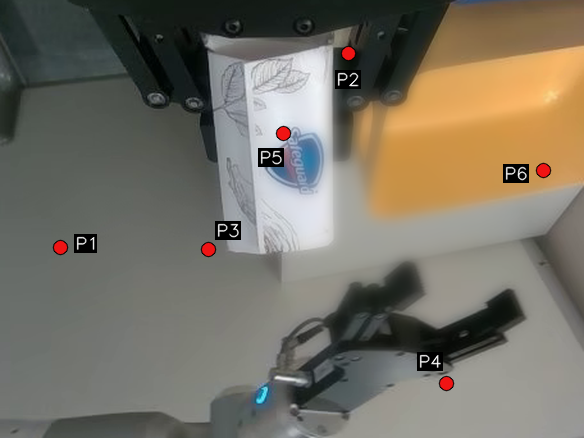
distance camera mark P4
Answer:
~77.5 cm.
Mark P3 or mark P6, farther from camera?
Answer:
Mark P3.
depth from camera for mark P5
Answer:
~14.4 cm.
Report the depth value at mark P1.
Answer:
~89.7 cm.
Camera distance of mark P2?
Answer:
~14.2 cm.
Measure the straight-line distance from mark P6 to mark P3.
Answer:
~57.2 cm.
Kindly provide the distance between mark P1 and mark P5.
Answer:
~85.9 cm.
